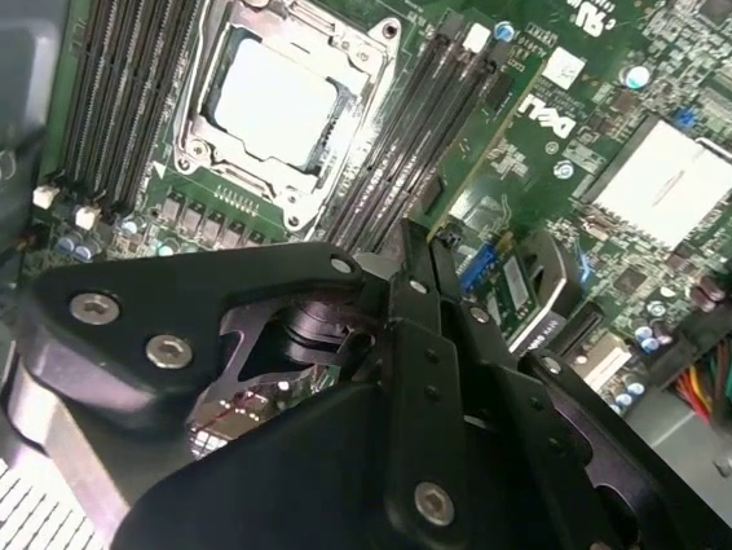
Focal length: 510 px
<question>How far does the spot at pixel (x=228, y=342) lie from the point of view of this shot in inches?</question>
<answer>about 3.8 inches</answer>
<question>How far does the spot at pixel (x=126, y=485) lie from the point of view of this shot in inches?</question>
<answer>about 2.5 inches</answer>
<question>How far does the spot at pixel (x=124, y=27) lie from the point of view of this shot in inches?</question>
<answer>about 8.2 inches</answer>
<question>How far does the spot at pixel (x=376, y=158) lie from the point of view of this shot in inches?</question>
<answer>about 8.9 inches</answer>
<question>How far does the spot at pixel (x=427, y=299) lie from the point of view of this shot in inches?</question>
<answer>about 5.0 inches</answer>
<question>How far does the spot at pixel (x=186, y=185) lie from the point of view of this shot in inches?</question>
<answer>about 9.6 inches</answer>
